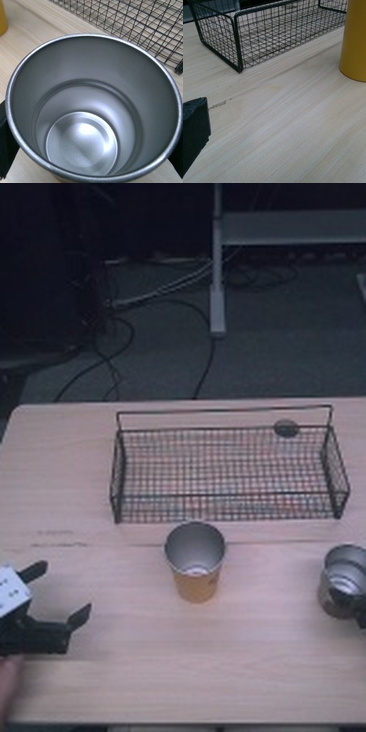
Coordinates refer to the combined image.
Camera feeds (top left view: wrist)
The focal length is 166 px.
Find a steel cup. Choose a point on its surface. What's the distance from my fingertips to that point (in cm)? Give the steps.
Where the fingertips would meet: at (83, 101), depth ~ 11.2 cm
Steel cup: at (94, 106), depth ~ 12.1 cm
Forward = object depth - fingertip depth = 12.1 - 11.2 = 0.9 cm
Right of the fingertips ~ 0.8 cm
Down from the fingertips ~ 0.4 cm
Straight-line distance = sqrt(forward**2 + right**2 + down**2) = sqrt(0.9**2 + 0.8**2 + 0.4**2) = 1.3 cm
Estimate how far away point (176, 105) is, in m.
0.069
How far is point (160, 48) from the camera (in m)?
0.215
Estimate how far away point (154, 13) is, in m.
0.258
